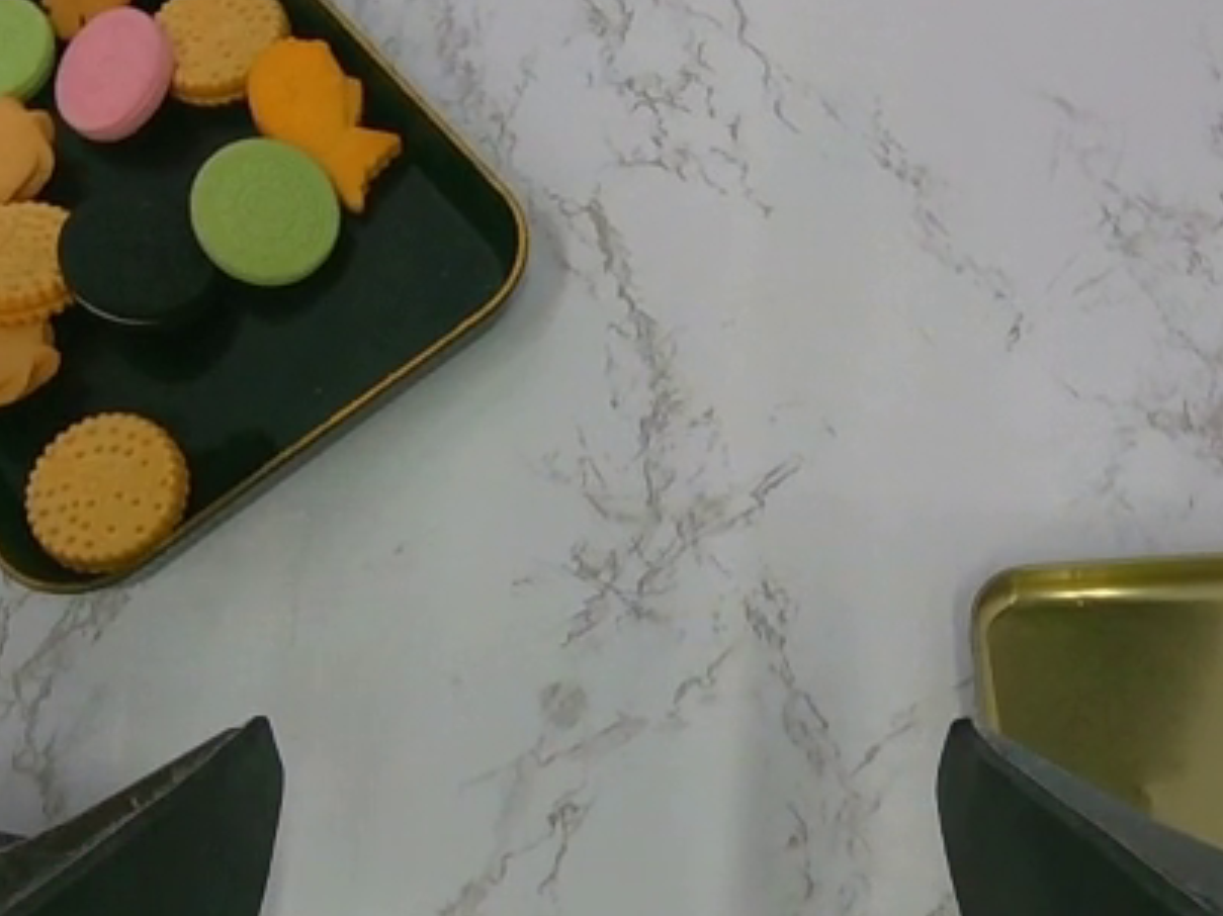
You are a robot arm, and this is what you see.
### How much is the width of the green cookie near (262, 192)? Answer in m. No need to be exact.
That'd be about 0.04 metres.

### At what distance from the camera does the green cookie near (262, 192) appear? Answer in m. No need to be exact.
The depth is 0.36 metres.

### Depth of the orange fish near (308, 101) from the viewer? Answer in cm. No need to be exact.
Looks like 37 centimetres.

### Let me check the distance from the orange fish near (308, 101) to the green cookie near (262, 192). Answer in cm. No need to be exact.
I'd say 4 centimetres.

